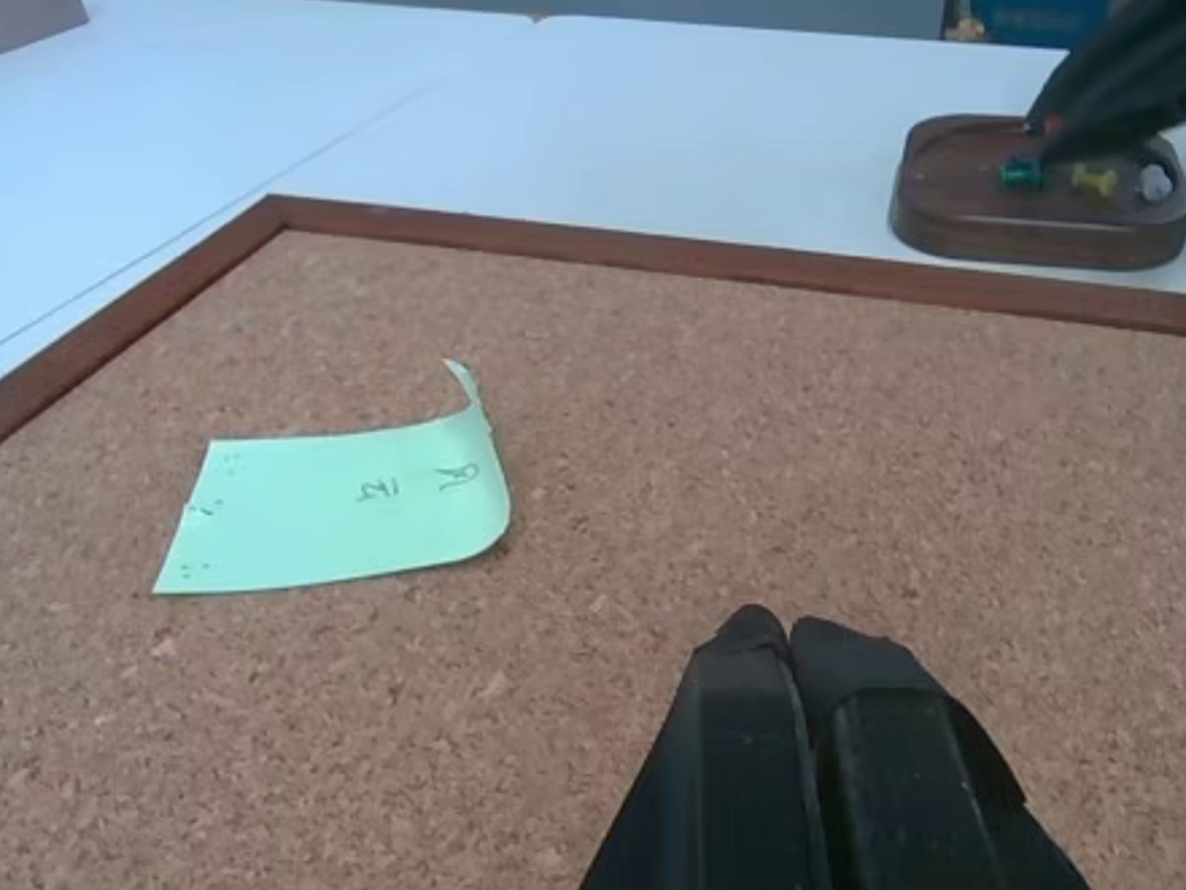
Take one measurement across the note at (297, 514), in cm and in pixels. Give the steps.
Real size ≈ 6.8 cm
Edge pixels: (166, 559), (498, 446)
Apparent size = √((498 − 166)² + (559 − 446)²) = 351 px
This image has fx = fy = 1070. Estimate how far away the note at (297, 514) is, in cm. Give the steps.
Distance = focal length × real size / apparent size = 1070 × 6.8 / 351 = 20.7 cm
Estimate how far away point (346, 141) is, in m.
0.404
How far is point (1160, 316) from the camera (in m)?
0.261
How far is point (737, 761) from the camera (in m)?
0.069
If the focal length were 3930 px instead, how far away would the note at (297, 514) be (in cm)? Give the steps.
Distance = focal length × real size / apparent size = 3930 × 6.8 / 351 = 76.1 cm
